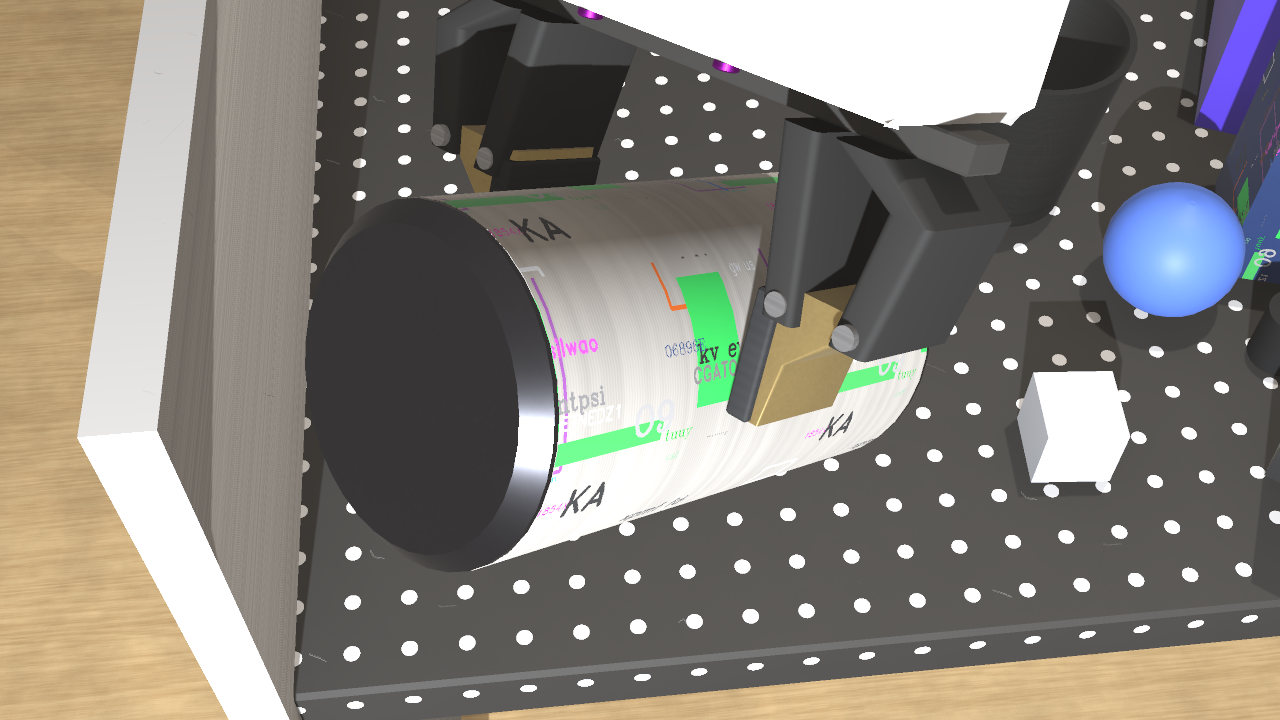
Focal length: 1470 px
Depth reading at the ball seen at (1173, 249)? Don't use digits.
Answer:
fifty-nine centimetres
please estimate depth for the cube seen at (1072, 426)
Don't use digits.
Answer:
fifty-six centimetres
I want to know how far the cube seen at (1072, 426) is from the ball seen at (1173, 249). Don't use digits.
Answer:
nine centimetres
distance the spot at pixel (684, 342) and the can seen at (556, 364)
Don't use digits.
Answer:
three centimetres
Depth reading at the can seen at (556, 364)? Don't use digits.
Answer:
twenty-four centimetres
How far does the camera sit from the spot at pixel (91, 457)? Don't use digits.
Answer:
thirty-eight centimetres
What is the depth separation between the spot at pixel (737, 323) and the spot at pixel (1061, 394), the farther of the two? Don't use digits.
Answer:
thirty centimetres
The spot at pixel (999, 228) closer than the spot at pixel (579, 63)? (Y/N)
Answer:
Y
